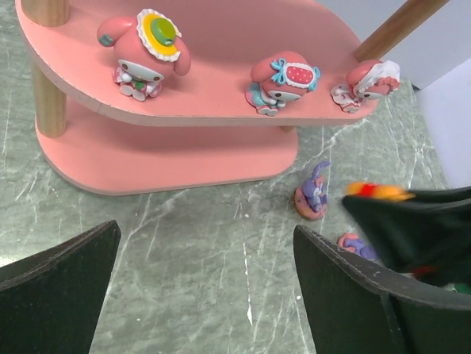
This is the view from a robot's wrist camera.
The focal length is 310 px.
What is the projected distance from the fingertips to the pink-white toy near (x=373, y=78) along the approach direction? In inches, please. ~7.5 inches.
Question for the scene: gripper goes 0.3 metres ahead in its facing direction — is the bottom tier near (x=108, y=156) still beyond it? No.
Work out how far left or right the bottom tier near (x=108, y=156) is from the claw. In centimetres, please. Left by 13.0 centimetres.
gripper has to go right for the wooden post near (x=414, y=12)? Yes.
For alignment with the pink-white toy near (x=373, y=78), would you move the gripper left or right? Right.
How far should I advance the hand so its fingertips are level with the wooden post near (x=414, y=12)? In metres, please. ~0.281 metres.
